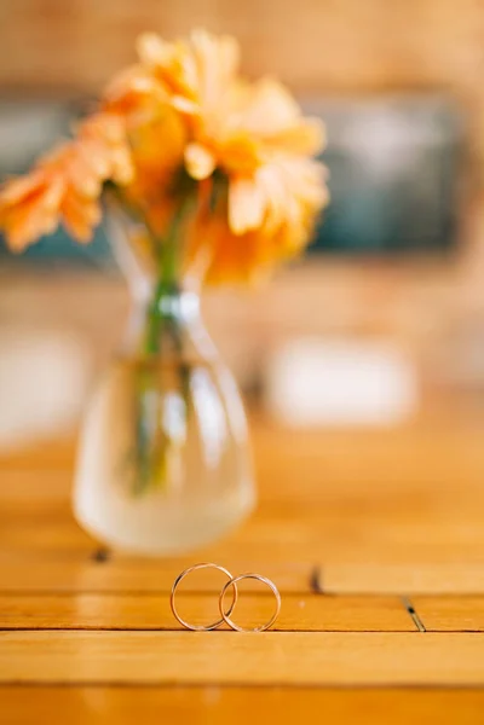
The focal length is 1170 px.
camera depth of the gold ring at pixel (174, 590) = 38.5 centimeters
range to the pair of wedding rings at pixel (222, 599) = 38.3 centimeters
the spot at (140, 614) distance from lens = 38.1 centimeters
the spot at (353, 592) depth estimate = 40.2 centimeters
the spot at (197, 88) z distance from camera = 41.3 centimeters
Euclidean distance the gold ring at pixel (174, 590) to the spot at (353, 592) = 6.3 centimeters
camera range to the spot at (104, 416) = 43.7 centimeters
